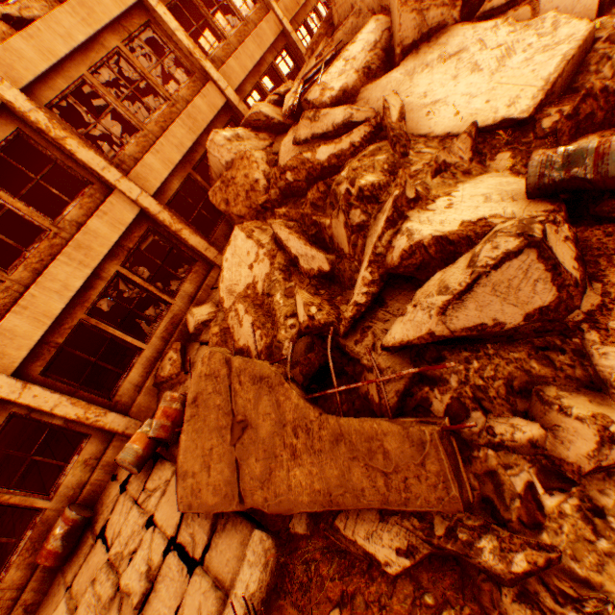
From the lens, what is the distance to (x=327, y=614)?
3047 mm

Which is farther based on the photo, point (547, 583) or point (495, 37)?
point (495, 37)

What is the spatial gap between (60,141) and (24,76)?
136 cm

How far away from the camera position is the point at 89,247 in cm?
707

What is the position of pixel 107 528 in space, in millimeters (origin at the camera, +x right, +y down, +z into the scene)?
(-3965, 4384, 6086)

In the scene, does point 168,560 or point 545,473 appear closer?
point 545,473

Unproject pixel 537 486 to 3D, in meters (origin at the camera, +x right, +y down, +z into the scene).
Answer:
(2.01, 1.57, 2.69)

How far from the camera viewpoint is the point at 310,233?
19.2 ft

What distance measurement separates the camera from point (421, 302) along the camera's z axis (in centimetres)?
306

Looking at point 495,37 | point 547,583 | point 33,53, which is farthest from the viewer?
point 33,53

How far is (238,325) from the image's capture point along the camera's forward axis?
6145 mm

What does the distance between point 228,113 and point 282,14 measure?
18.4 ft

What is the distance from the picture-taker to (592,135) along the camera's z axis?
383cm

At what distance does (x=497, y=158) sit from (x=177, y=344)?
26.0ft

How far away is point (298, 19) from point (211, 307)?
13199 mm

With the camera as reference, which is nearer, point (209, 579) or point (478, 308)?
point (478, 308)

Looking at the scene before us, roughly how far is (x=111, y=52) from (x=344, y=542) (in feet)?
37.3

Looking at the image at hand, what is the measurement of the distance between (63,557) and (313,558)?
582 centimetres

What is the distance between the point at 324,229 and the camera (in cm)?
550

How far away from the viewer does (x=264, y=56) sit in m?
11.5

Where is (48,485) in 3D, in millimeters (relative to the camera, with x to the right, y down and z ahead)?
(-6955, 4787, 8258)

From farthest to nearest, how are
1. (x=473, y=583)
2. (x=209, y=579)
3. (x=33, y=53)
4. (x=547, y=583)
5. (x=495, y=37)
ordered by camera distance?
(x=33, y=53) → (x=495, y=37) → (x=209, y=579) → (x=473, y=583) → (x=547, y=583)

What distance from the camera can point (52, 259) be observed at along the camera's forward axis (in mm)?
6680
